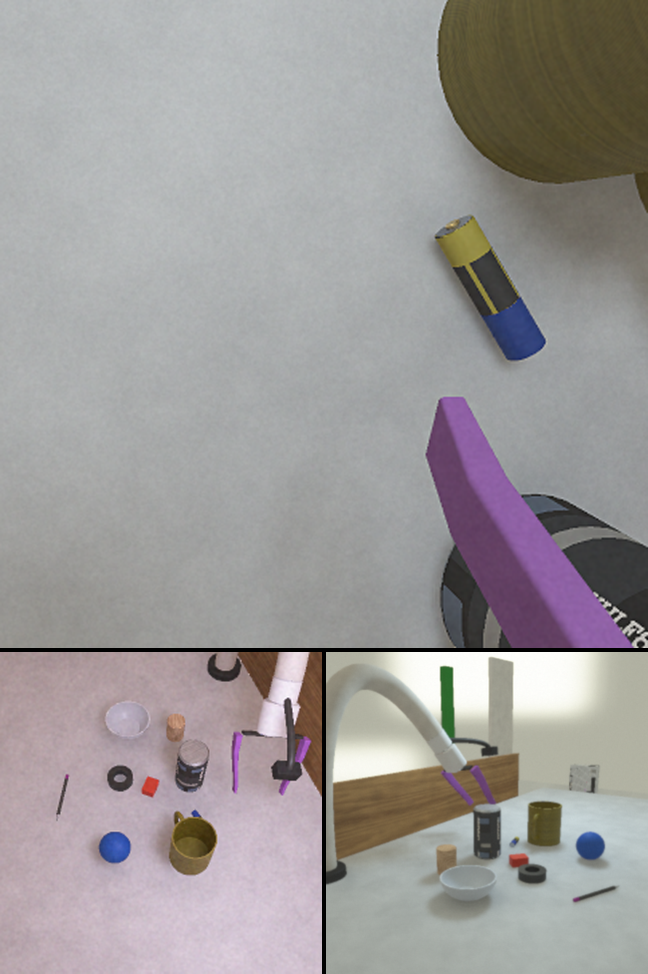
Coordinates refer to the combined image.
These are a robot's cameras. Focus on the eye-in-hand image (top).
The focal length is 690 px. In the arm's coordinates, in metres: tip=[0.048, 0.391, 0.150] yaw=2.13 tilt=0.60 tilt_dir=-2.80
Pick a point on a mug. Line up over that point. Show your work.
Mug: at (612, 44)
Going straight down, the gripper lands at: (151, 355)
Offset right in the image ≈ 0.103 m
Offset up in the image ≈ 0.081 m
Image right, in the arm's axes = (cos(yaw), sin(yaw)) = (cos(2.13), sin(2.13)) = (-0.531, 0.848)
Image up, in the arm's axes = (-sin(yaw), cos(yaw)) = (-0.848, -0.531)
Move = offset right × image right + offset up × image up = 0.103 × (-0.531, 0.848) + 0.081 × (-0.848, -0.531) = (-0.123, 0.044) m
Goal = tip + move = (0.048, 0.391) + (-0.123, 0.044) = (-0.075, 0.435) m
Distance to move = √((-0.123)² + 0.044²) = 0.131 m
Lined up before the move (within 0.02 m)? 0.131 ≥ 0.02, so no
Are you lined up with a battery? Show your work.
Battery: at (490, 289)
Going straight down, the gripper lands at: (151, 355)
Offset right in the image ≈ 0.109 m
Offset up in the image ≈ 0.020 m
Image right, in the arm's axes = (cos(yaw), sin(yaw)) = (cos(2.13), sin(2.13)) = (-0.531, 0.848)
Image up, in the arm's axes = (-sin(yaw), cos(yaw)) = (-0.848, -0.531)
Move = offset right × image right + offset up × image up = 0.109 × (-0.531, 0.848) + 0.020 × (-0.848, -0.531) = (-0.075, 0.082) m
Goal = tip + move = (0.048, 0.391) + (-0.075, 0.082) = (-0.027, 0.473) m
Distance to move = √((-0.075)² + 0.082²) = 0.111 m
Lined up (within 0.02 m)? 0.111 ≥ 0.02, so no
